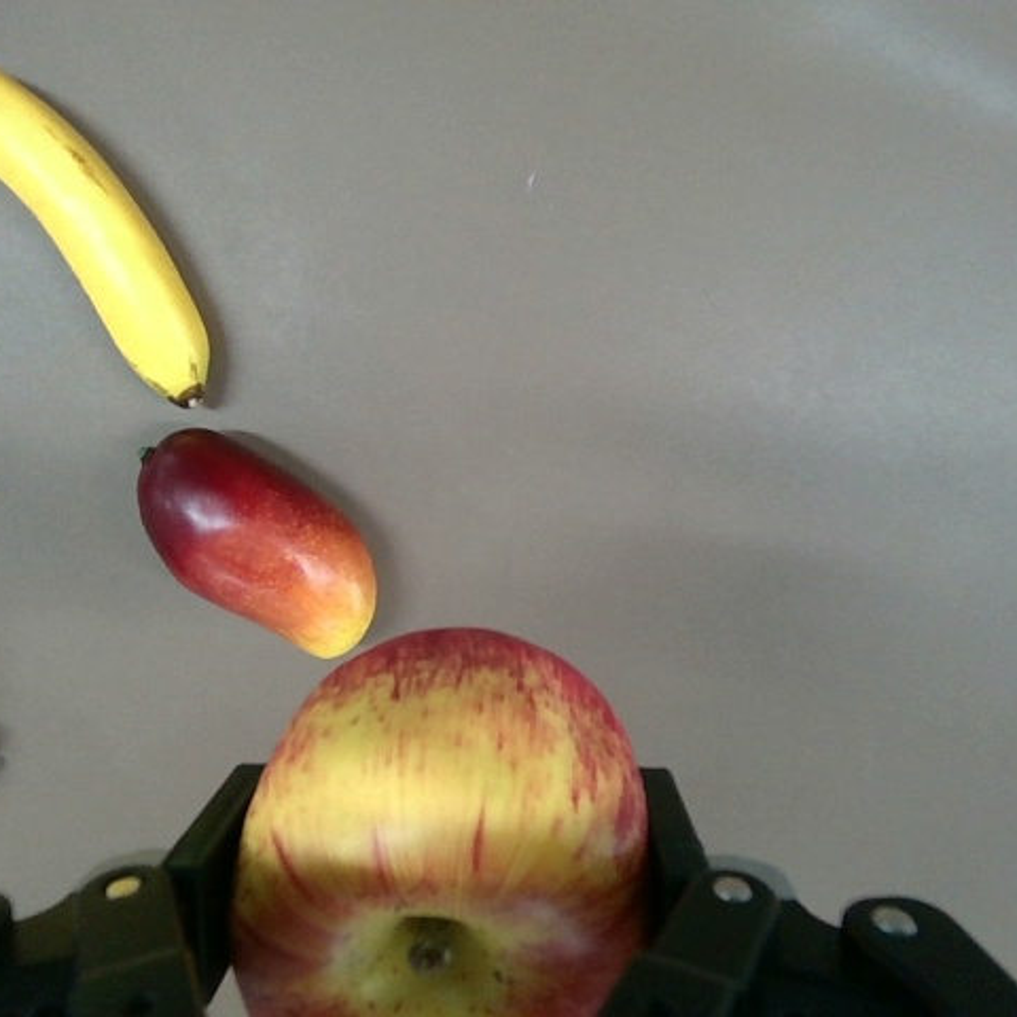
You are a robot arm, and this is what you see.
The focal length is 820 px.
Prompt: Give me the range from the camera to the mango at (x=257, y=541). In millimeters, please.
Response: 342

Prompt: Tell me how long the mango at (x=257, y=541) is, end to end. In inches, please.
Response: 4.6

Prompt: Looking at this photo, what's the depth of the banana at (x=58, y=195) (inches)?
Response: 12.8

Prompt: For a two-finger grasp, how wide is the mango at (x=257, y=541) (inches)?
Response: 2.5

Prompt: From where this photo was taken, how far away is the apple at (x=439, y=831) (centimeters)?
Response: 11.3

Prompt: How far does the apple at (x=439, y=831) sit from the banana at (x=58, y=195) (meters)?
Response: 0.321

